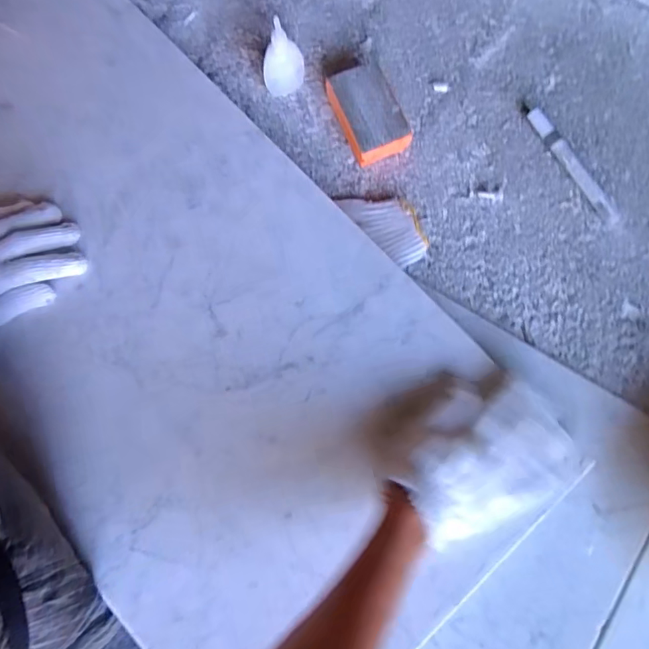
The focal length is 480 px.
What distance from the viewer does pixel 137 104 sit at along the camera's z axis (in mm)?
503

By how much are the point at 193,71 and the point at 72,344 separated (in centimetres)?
31.1

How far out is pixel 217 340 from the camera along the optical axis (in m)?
0.46

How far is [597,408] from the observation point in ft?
1.51

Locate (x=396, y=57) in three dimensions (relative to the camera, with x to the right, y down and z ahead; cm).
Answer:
(8.0, -29.7, 52.3)

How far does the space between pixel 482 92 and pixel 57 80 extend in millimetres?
460

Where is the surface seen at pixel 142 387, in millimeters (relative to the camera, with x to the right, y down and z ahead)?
(-172, 59, 456)

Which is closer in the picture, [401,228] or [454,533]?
[454,533]

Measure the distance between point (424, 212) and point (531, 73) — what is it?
0.20 metres

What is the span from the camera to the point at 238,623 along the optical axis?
424mm

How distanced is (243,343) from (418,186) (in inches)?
9.68

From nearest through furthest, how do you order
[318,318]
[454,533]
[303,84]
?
1. [454,533]
2. [318,318]
3. [303,84]

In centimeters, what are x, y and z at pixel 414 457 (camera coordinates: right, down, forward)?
(7.5, 11.1, 40.0)

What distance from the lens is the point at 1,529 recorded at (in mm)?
347

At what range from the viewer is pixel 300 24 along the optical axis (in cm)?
53.4

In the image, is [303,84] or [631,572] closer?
[631,572]

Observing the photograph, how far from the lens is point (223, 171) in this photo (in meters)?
0.48

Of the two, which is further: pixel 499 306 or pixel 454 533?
pixel 499 306

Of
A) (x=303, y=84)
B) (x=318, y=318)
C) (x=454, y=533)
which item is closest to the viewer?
(x=454, y=533)

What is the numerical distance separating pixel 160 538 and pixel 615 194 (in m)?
0.56

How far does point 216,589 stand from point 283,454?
131 mm

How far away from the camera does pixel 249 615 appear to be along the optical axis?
424 mm

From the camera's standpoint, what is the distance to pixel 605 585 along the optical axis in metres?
0.43
